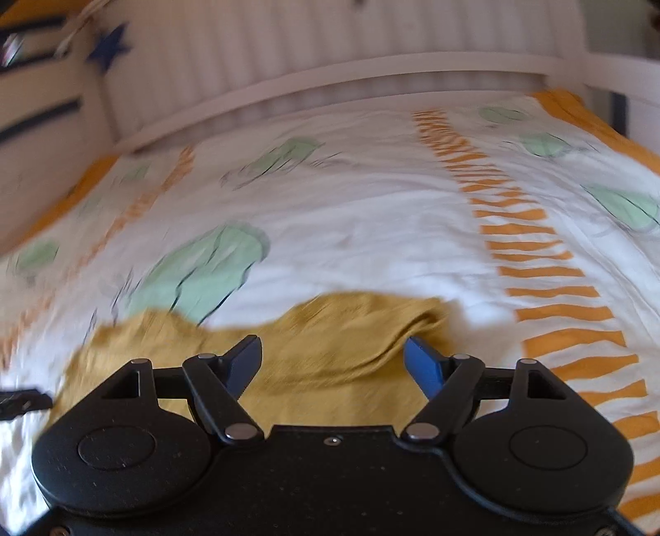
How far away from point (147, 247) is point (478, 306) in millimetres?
554

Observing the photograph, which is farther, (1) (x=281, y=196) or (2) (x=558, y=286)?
(1) (x=281, y=196)

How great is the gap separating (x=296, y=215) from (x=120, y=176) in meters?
0.911

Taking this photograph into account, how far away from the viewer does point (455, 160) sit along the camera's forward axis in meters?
0.499

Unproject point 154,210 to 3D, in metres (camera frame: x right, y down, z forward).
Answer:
(-0.457, -0.154, 0.678)

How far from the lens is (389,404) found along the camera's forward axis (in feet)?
0.573

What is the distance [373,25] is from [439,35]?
0.211 metres

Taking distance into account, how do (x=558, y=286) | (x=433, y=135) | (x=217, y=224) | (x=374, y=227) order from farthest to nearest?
(x=433, y=135) > (x=217, y=224) > (x=374, y=227) > (x=558, y=286)

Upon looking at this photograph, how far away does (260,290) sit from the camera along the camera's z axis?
31.1 cm

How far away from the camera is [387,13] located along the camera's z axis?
0.707 metres

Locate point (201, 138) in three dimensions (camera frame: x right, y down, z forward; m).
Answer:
(-0.500, -0.497, 1.009)

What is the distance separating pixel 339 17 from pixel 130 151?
38.78 inches

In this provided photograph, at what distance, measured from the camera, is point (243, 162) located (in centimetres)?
81.5

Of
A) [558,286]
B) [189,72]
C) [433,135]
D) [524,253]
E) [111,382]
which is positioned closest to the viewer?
[111,382]

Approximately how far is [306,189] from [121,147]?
1095 millimetres

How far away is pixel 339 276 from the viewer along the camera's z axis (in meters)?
0.297

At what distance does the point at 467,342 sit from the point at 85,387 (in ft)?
1.224

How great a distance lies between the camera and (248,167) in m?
0.755

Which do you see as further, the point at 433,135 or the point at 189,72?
the point at 189,72

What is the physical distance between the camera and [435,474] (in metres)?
0.044

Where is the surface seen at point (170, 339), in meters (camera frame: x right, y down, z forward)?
(-0.163, 0.069, 0.272)

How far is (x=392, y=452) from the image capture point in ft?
0.169

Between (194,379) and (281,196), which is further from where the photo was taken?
(281,196)
